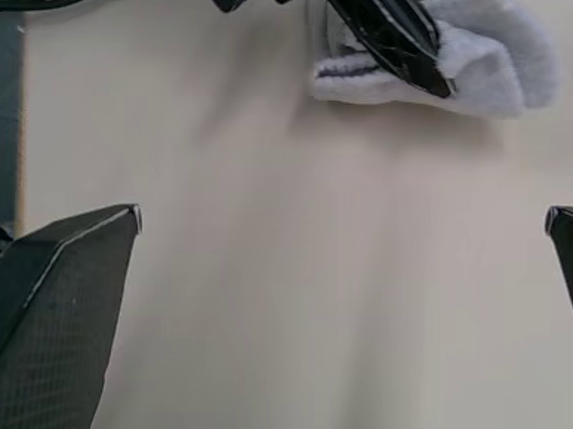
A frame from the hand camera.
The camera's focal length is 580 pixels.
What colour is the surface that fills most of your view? The surface is off-white.
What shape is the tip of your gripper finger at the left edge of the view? Tapered, like a wedge
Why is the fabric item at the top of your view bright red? It isn't red; it's pale grey.
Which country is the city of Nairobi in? Kenya
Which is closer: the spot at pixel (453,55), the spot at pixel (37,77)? The spot at pixel (453,55).
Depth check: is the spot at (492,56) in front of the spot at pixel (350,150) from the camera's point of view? Yes.
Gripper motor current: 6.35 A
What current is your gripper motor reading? 6.35 A
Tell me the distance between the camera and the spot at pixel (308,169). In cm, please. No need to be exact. Around 26 centimetres.
